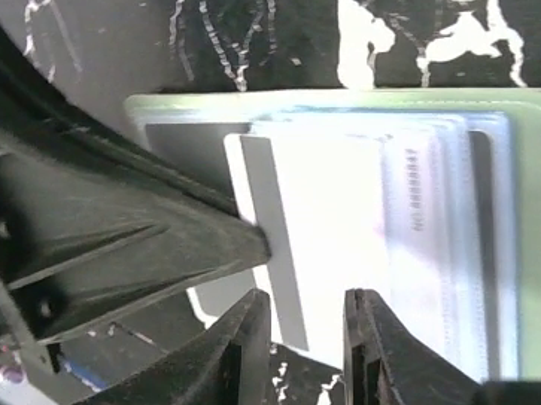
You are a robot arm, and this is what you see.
- Would you say the white credit card @ (330, 241) is less than 0.85 inches from the gripper's fingertips?
= No
